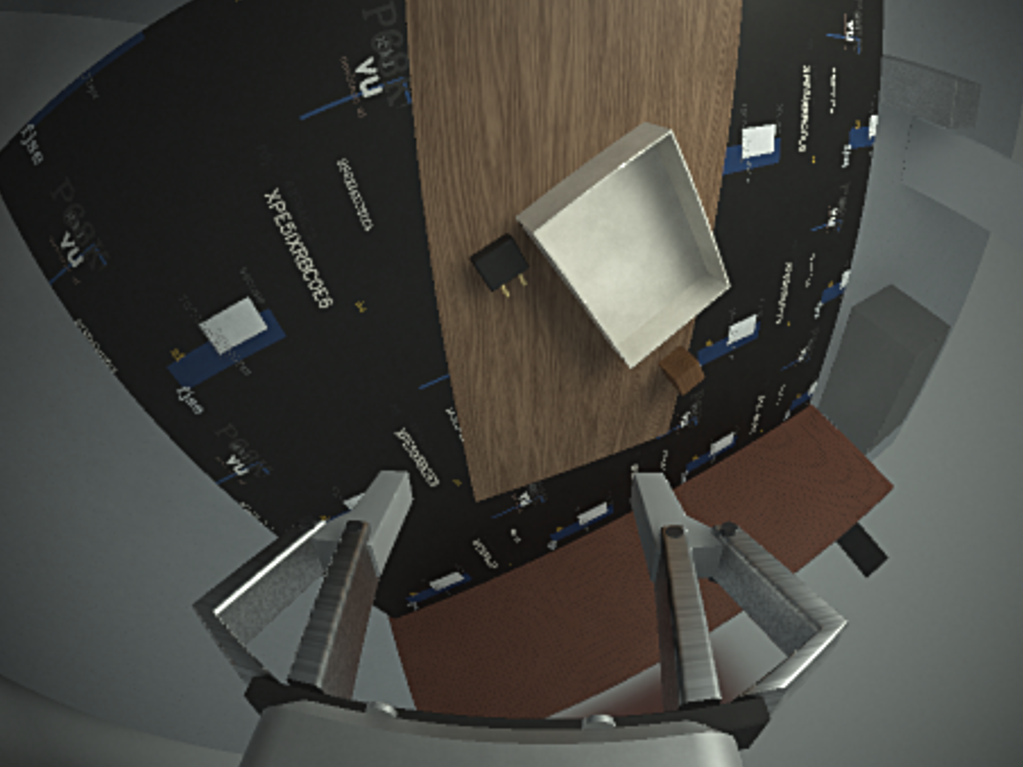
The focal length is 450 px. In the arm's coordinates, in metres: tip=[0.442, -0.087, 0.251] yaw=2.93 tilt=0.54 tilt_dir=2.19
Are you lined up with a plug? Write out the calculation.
Plug: at (501, 263)
Where the gripper would land: (397, 216)
Gap right in the image ≈ 0.080 m
Gap up in the image ≈ -0.054 m
Image right, in the arm's axes = (cos(yaw), sin(yaw)) = (cos(2.93), sin(2.93)) = (-0.978, 0.210)
Image up, in the arm's axes = (-sin(yaw), cos(yaw)) = (-0.210, -0.978)
Move = gap right * image right + gap up * image up = 0.080 * (-0.978, 0.210) + (-0.054) * (-0.210, -0.978) = (-0.067, 0.070) m
Goal = tip + move = (0.442, -0.087) + (-0.067, 0.070) = (0.375, -0.017) m
Length of the move = sqrt((-0.067)^2 + 0.070^2) = 0.097 m
Lined up (within 0.02 m)? 0.097 >= 0.02, so no
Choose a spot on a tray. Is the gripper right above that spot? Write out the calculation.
Tray: at (632, 240)
Where the gripper would land: (397, 216)
Gap right in the image ≈ 0.223 m
Gap up in the image ≈ -0.063 m
Image right, in the arm's axes = (cos(yaw), sin(yaw)) = (cos(2.93), sin(2.93)) = (-0.978, 0.210)
Image up, in the arm's axes = (-sin(yaw), cos(yaw)) = (-0.210, -0.978)
Move = gap right * image right + gap up * image up = 0.223 * (-0.978, 0.210) + (-0.063) * (-0.210, -0.978) = (-0.205, 0.108) m
Goal = tip + move = (0.442, -0.087) + (-0.205, 0.108) = (0.237, 0.021) m
Length of the move = sqrt((-0.205)^2 + 0.108^2) = 0.232 m
Lined up (within 0.02 m)? 0.232 >= 0.02, so no
